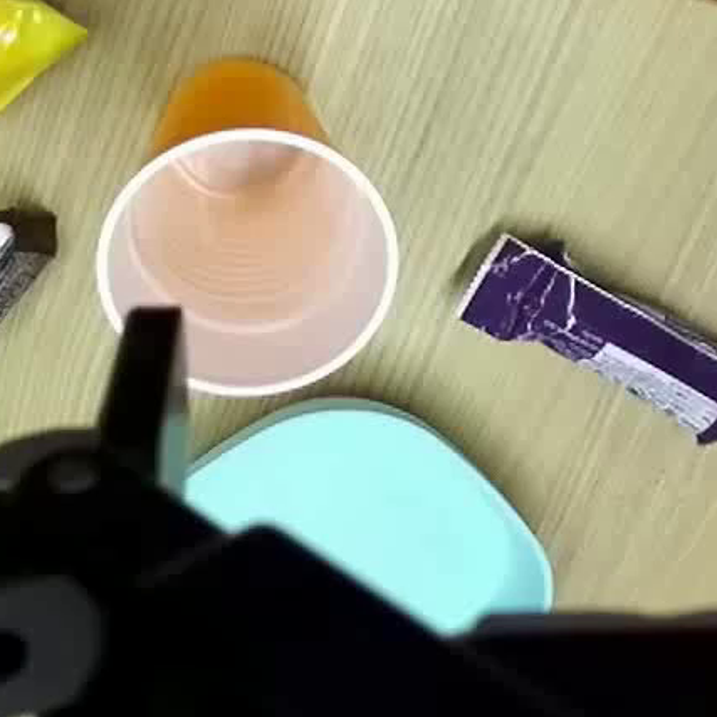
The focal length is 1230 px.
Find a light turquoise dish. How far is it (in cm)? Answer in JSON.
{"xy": [338, 471], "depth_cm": 55.2}
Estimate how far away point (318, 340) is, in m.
0.407
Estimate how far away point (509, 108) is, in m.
0.480
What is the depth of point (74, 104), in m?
0.472
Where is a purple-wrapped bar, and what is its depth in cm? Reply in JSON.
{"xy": [533, 303], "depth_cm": 50.0}
